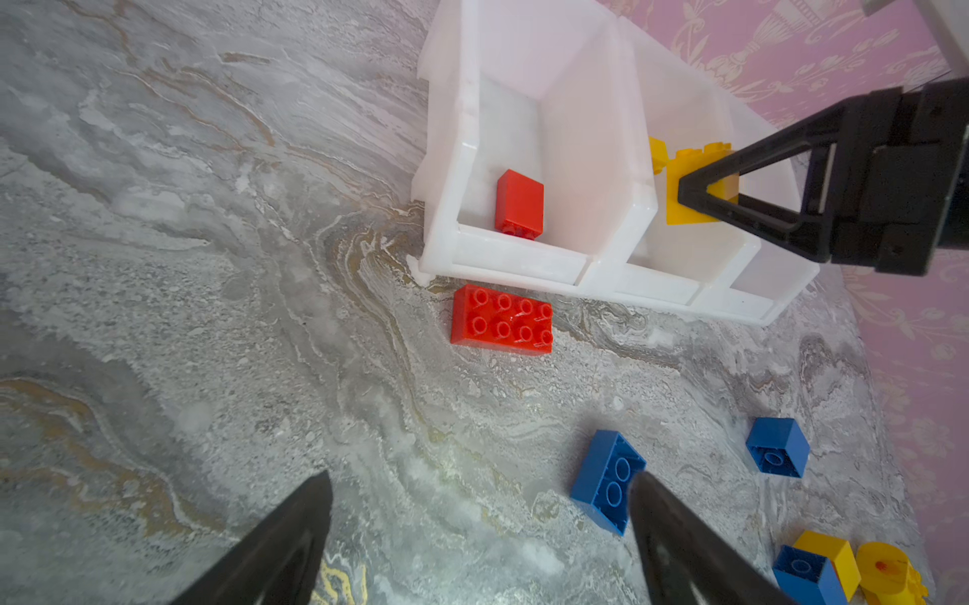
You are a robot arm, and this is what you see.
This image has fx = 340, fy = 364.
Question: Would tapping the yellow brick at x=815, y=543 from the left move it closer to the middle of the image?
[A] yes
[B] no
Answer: [B] no

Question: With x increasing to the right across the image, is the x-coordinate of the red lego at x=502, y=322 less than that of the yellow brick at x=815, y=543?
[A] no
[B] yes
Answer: [B] yes

